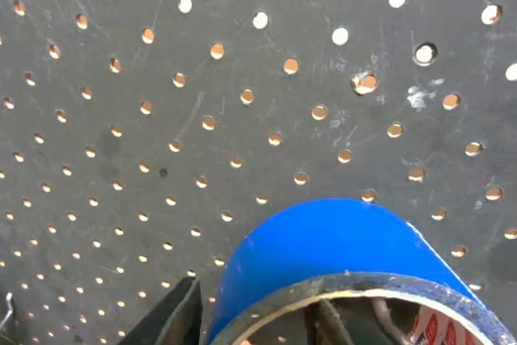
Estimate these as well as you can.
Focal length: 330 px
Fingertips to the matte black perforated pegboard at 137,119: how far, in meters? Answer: 0.081 m.
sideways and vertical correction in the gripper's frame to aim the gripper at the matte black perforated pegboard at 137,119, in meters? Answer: Left by 0.049 m, up by 0.033 m.
